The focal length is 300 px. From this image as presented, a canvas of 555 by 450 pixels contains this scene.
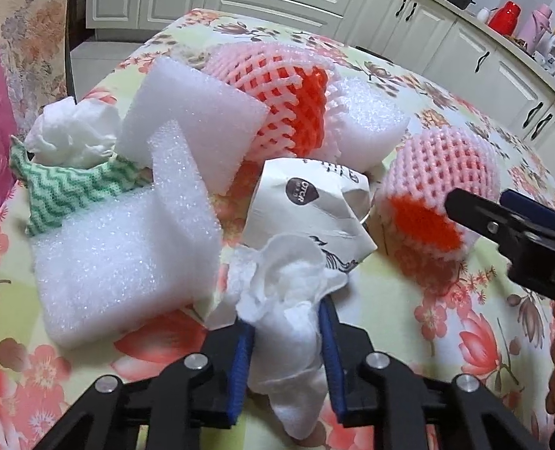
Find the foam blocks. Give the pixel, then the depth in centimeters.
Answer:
[127,261], 11.1 centimeters

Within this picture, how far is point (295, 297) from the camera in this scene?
105 millimetres

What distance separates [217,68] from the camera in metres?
0.17

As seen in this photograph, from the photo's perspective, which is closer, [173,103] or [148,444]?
[148,444]

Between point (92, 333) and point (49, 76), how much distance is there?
56.3 cm

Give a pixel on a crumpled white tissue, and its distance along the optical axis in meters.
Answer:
(289, 297), 0.105 meters

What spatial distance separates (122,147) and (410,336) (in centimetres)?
18.9

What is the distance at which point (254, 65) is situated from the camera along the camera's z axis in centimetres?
14.5

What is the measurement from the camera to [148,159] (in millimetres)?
131

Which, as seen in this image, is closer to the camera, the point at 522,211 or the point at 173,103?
the point at 173,103

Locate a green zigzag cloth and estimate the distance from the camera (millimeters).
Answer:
[70, 194], 119 millimeters

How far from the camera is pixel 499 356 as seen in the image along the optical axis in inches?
6.55

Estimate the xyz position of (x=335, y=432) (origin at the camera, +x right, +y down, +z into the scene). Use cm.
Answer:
(2.8, 10.3, 12.1)

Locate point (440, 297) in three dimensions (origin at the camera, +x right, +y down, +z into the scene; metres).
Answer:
(0.113, 0.050, 0.182)

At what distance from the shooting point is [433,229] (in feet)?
0.56

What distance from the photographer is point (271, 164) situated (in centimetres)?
13.5

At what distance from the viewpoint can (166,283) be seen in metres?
0.11

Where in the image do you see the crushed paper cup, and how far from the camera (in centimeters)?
(308, 208), 13.4 centimeters

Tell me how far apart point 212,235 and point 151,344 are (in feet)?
0.22

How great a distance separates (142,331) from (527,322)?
30.4 centimetres

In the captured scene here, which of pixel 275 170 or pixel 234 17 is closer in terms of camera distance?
pixel 275 170
